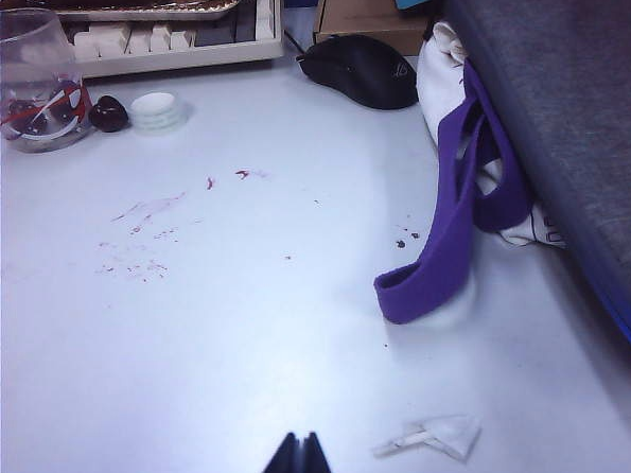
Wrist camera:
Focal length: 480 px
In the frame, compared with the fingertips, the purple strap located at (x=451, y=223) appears higher.
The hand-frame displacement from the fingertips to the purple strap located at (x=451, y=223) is 0.057 meters to the right, 0.031 meters down and 0.146 meters forward.
